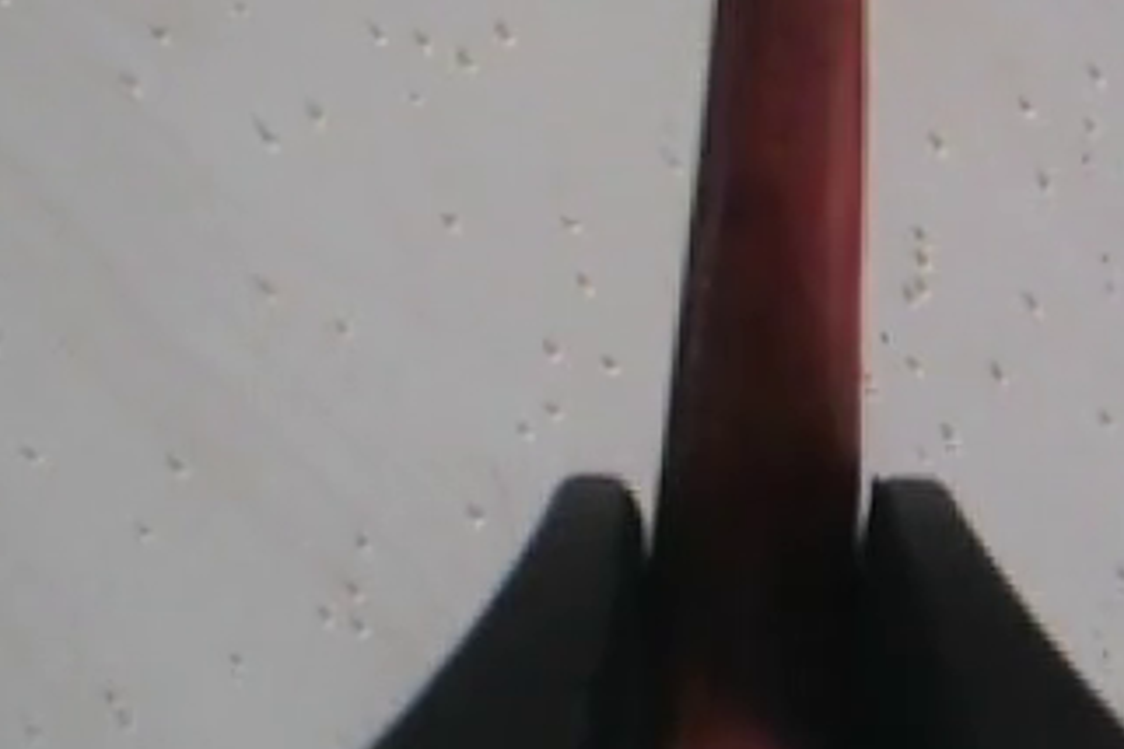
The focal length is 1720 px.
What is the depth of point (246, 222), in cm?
27.4
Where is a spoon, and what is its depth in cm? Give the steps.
Pixel: (754, 572)
Endpoints: (697, 171), (862, 179)
Apparent size = √((862 - 697)² + (179 - 171)²) = 165 px
Real size ≈ 1.1 cm
Depth = focal length × real size / apparent size = 1720 × 1.1 / 165 = 11.5 cm
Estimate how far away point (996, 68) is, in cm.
27.2
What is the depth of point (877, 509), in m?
0.111
